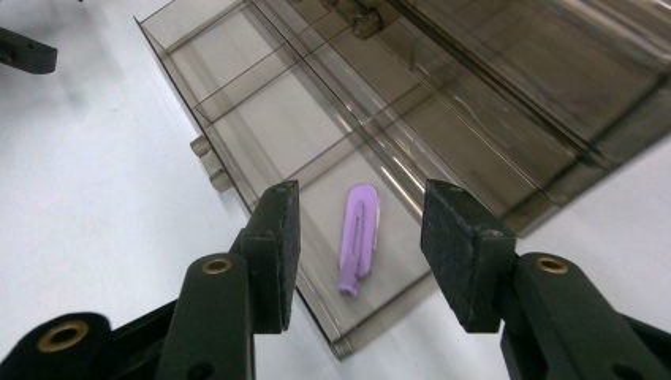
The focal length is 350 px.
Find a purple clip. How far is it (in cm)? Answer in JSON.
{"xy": [360, 225], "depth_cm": 16.6}
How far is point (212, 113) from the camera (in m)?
0.207
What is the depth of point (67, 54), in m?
0.259
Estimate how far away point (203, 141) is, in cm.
17.8
